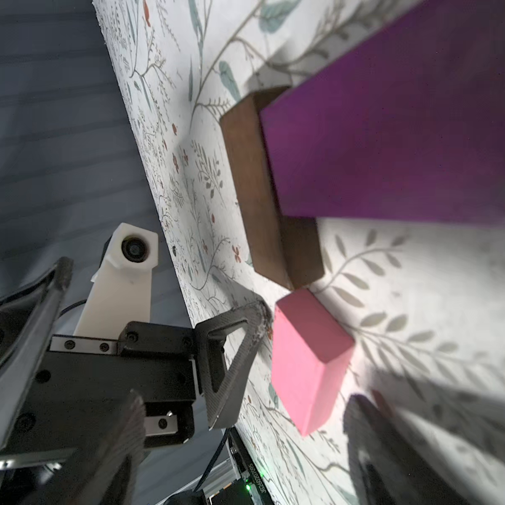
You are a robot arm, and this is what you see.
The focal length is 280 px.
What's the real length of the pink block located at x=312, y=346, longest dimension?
5.6 centimeters
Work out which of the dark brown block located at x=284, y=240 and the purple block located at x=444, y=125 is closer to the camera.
the purple block
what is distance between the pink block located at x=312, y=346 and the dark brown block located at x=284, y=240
3.4 centimeters
